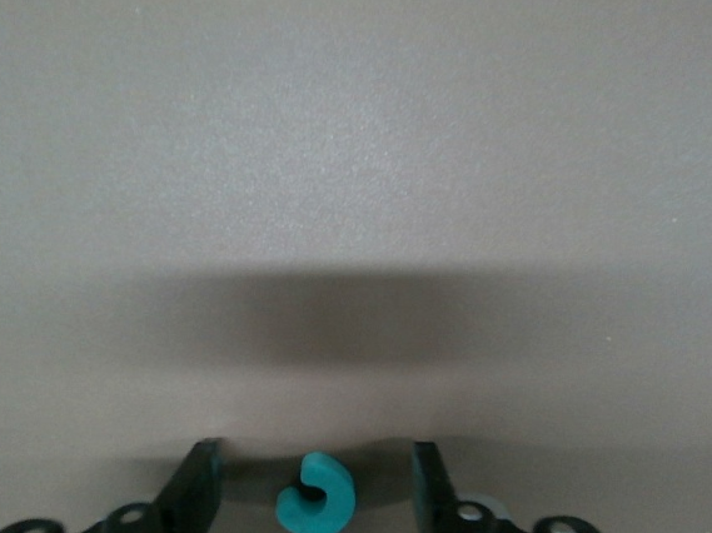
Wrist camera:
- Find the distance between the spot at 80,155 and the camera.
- around 14.6 cm
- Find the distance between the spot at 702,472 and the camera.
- around 15.9 cm
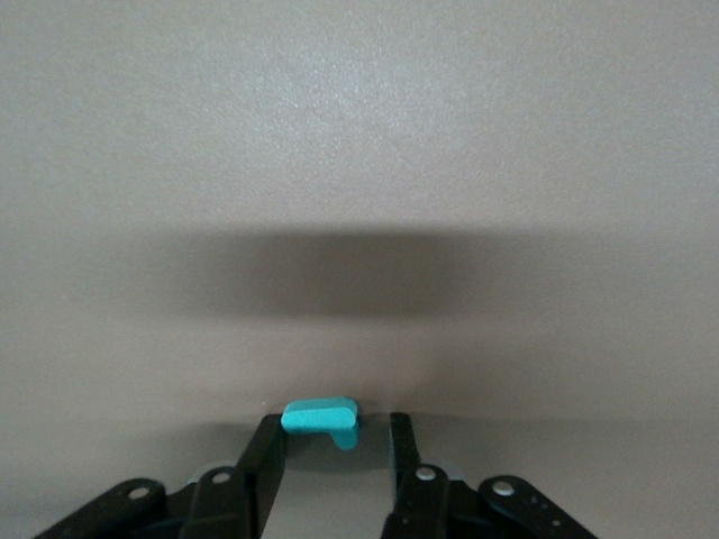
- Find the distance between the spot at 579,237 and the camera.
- around 14.2 cm
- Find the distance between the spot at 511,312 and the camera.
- around 14.7 cm
